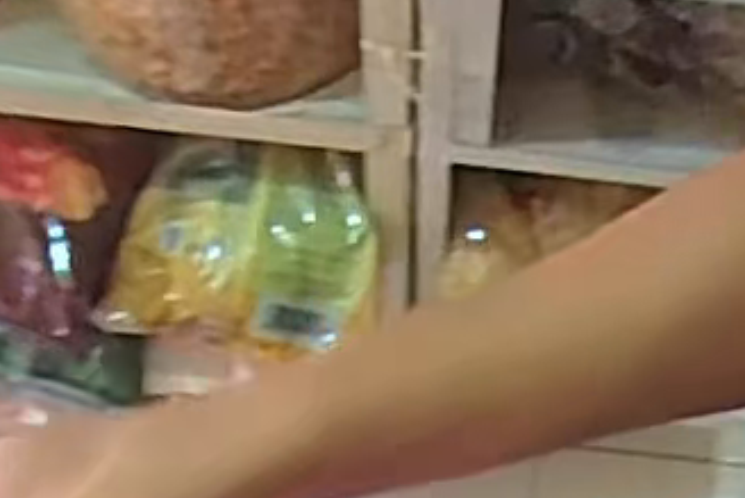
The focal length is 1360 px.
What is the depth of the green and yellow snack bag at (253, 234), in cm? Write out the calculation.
Edges: (116, 251), (375, 251)
Physical size ≈ 19.7 cm
Size in the image = 375 - 116 = 259 px
Distance = focal length × physical size / size in the image = 1360 × 19.7 / 259 = 103.4 cm
